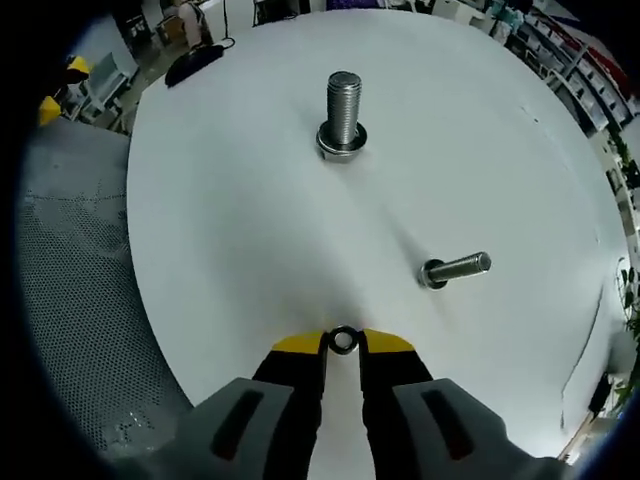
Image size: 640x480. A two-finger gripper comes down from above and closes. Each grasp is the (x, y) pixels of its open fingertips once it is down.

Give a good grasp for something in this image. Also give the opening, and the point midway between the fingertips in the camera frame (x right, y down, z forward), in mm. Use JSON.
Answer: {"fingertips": [[445, 242], [455, 297]], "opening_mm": 31, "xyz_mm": [65, 17, 103]}

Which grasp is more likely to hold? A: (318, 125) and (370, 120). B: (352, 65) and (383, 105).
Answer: A

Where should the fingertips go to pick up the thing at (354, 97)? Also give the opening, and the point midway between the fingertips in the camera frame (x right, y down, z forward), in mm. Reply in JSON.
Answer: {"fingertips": [[312, 120], [369, 110]], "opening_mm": 39, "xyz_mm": [6, -81, 120]}

